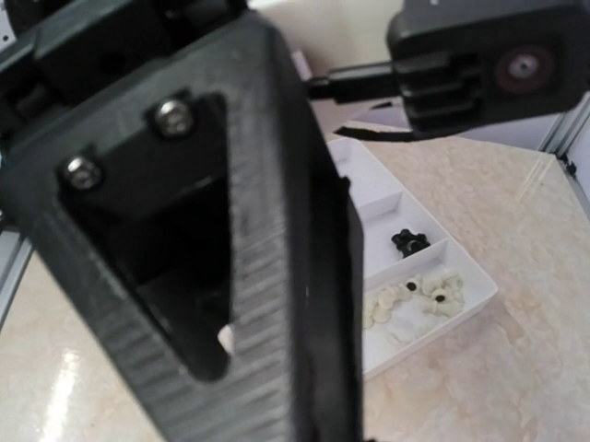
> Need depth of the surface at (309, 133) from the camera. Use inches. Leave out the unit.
4.2
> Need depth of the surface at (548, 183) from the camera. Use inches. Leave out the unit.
25.8
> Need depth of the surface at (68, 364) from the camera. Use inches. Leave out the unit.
14.9
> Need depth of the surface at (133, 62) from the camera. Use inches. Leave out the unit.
3.8
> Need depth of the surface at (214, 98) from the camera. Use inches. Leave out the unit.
3.2
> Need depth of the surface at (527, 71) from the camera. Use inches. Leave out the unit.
4.2
